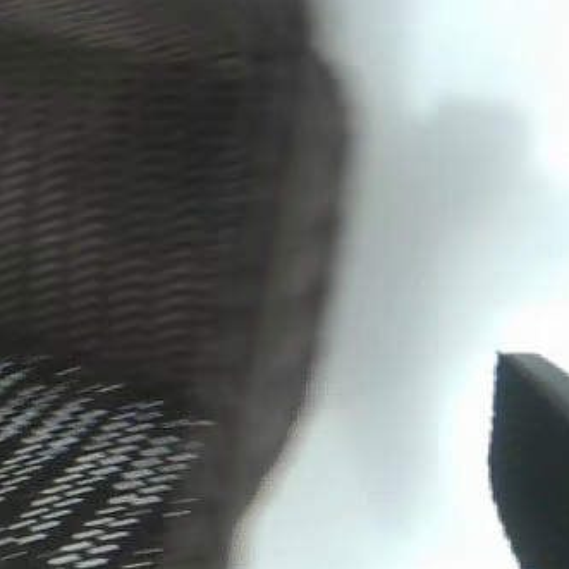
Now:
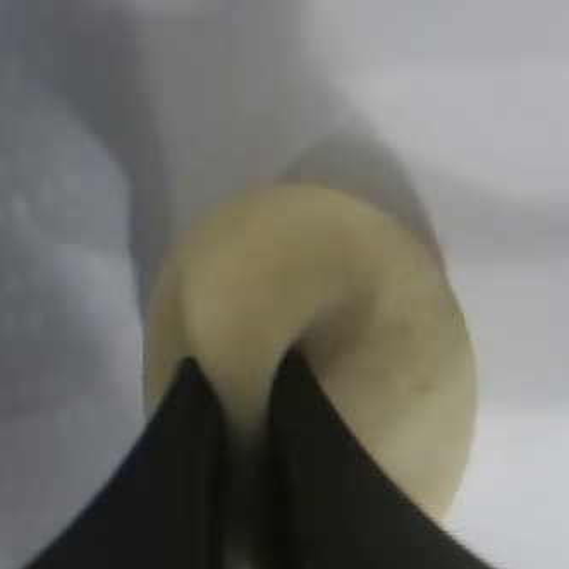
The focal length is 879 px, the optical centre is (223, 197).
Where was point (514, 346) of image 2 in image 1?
out of view
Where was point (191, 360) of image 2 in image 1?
on the gripper
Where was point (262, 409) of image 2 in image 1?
on the gripper
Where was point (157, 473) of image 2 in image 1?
on the gripper
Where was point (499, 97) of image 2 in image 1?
out of view
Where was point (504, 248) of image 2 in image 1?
out of view
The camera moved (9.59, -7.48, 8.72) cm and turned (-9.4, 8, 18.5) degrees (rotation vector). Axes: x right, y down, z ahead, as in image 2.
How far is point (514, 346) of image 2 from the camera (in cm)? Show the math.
Match in image 1: out of view, so can't triangulate
Depth by eye ~ 15.7 cm
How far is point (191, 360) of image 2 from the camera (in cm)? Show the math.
Match in image 1: it moves with the camera, so can't triangulate
Depth by eye ~ 11.5 cm
